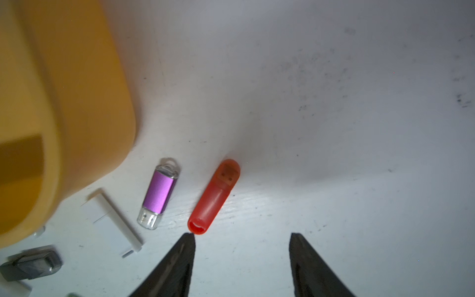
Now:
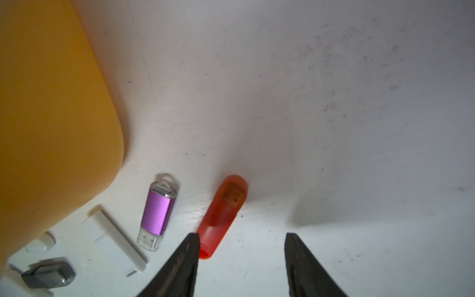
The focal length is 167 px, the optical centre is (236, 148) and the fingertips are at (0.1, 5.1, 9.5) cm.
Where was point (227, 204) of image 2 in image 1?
[223, 183]
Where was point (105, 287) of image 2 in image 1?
[95, 275]
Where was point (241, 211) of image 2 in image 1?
[233, 189]
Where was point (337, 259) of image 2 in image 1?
[309, 230]
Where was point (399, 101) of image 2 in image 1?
[349, 106]
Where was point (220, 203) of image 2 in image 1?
[216, 182]
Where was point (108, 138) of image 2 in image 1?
[126, 123]
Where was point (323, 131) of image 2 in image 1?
[298, 125]
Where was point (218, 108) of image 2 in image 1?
[218, 104]
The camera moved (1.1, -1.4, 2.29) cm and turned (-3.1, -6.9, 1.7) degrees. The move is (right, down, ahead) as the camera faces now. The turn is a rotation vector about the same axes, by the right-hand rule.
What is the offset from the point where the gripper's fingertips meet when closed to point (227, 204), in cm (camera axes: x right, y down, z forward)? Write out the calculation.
In image 1: (223, 183)
Lens distortion: small
With the camera's turn undone = (223, 183) rotated by (3.1, 6.9, -1.7) degrees = (244, 174)
Parallax in y = 174 - 204 = -30 px
Pixels from centre = 174 - 148 = 26 px
Depth = (focal length × move down - pixels from centre × move ahead) / parallax = (167 × (-1.4) - 26 × 2.29) / (-30) = (-233.8 - 59.54) / (-30) = -293.34 / (-30) = 9.8 cm
Right of the camera ≈ -0.5 cm
Down from the camera ≈ 3.1 cm
From the fingertips = (right, down, depth) - fingertips = (-0.5, 3.1, 9.8) - (0.1, 5.1, 9.5) = (-0.6, -2.0, 0.3) cm
Would closing now pinch that exact spot? maybe
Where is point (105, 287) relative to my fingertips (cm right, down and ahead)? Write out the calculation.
In image 1: (95, 275)
Lens distortion: small
With the camera's turn undone = (95, 275) rotated by (3.1, 6.9, -1.7) degrees = (134, 255)
Parallax in y = 255 - 287 = -32 px
Pixels from centre = 255 - 148 = 107 px
Depth = (focal length × move down - pixels from centre × move ahead) / parallax = (167 × (-1.4) - 107 × 2.29) / (-32) = (-233.8 - 245.03) / (-32) = -478.83 / (-32) = 15.0 cm
Right of the camera ≈ -11.8 cm
Down from the camera ≈ 11.8 cm
From the fingertips = (right, down, depth) - fingertips = (-11.8, 11.8, 15.0) - (0.1, 5.1, 9.5) = (-11.9, 6.7, 5.5) cm
Would closing now pinch that exact spot? no
